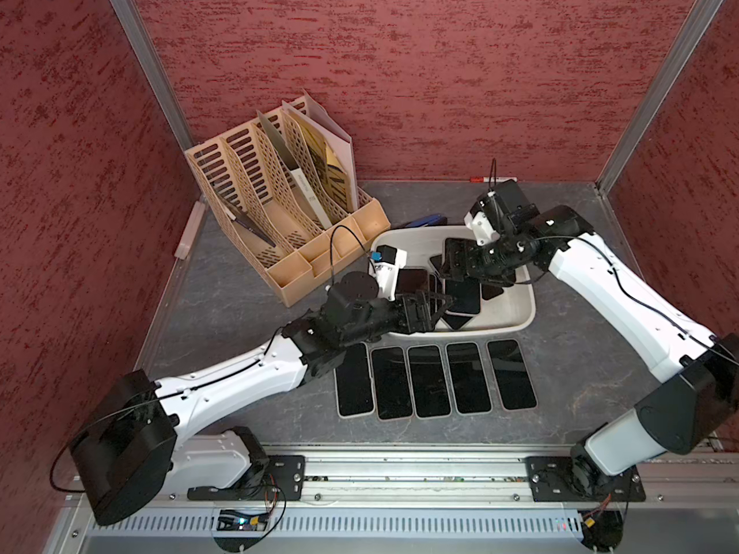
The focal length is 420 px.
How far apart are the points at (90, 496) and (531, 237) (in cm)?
56.7
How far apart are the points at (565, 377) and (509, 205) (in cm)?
48.6
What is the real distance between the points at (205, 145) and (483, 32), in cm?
66.6
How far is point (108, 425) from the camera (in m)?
0.43
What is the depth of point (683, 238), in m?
0.95
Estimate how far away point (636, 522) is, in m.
0.73
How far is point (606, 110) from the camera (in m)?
1.08
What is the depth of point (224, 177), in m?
1.01
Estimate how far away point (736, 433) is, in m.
0.81
